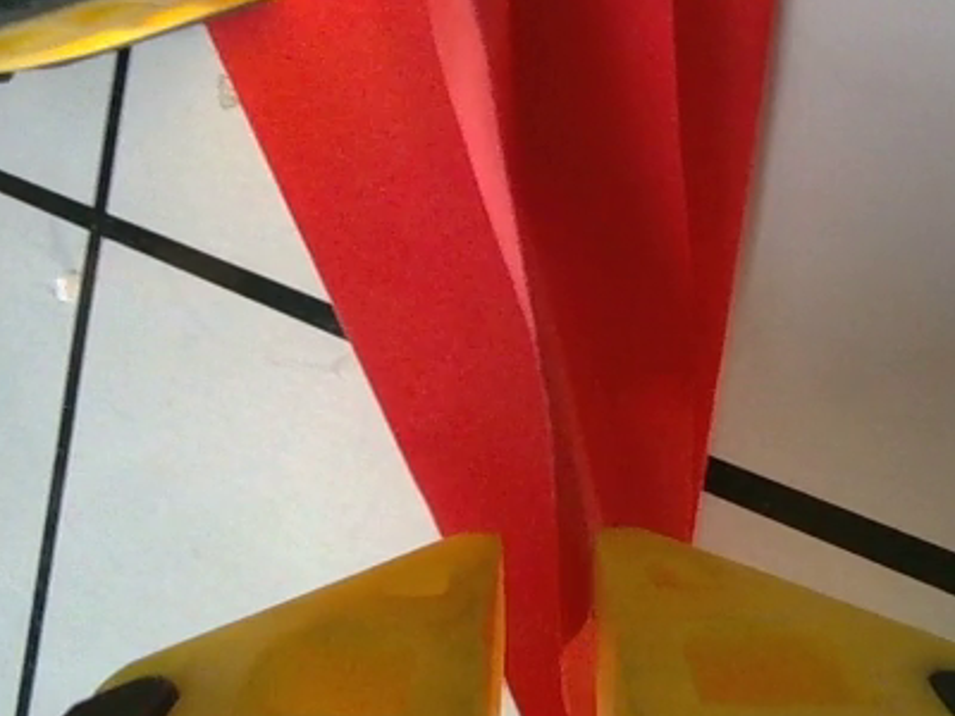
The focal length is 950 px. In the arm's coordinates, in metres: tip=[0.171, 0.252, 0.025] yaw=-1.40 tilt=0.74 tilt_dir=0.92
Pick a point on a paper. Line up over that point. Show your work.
Paper: at (574, 125)
Spot straight below the gripper: (591, 556)
Offset right in the image ≈ -0.001 m
Offset up in the image ≈ 0.047 m
Image right, in the arm's axes = (cos(yaw), sin(yaw)) = (cos(-1.40), sin(-1.40)) = (0.170, -0.985)
Image up, in the arm's axes = (-sin(yaw), cos(yaw)) = (0.985, 0.170)
Move = offset right * image right + offset up * image up = -0.001 * (0.170, -0.985) + 0.047 * (0.985, 0.170) = (0.046, 0.009) m
Goal = tip + move = (0.171, 0.252) + (0.046, 0.009) = (0.217, 0.261) m
Distance to move = sqrt(0.046^2 + 0.009^2) = 0.047 m
Already lined up (within 0.02 m)? 0.047 >= 0.02, so no
